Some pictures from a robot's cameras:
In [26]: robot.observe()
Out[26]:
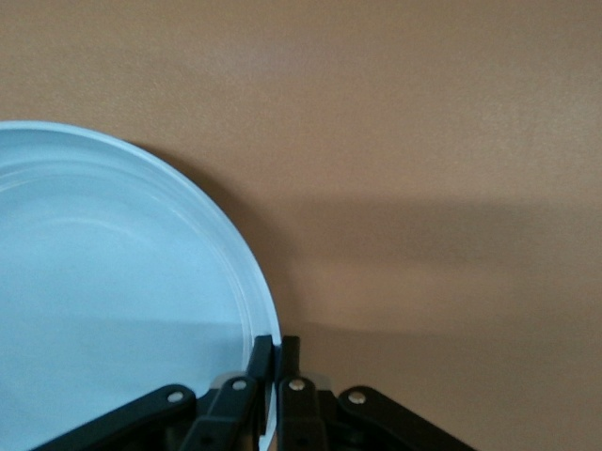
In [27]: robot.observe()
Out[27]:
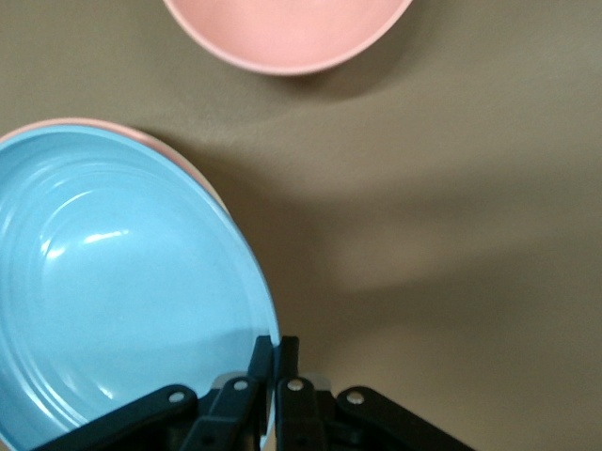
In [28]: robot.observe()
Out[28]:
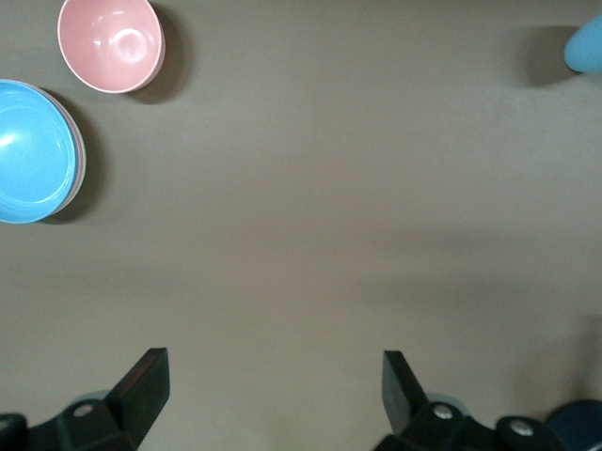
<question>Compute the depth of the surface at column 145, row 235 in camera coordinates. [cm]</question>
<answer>about 56.8 cm</answer>
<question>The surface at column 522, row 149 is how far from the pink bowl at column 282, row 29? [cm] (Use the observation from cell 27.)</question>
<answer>about 16.1 cm</answer>
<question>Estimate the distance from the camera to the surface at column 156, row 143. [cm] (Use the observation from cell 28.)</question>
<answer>about 53.9 cm</answer>
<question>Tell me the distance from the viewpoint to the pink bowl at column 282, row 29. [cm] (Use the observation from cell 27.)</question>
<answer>about 20.9 cm</answer>
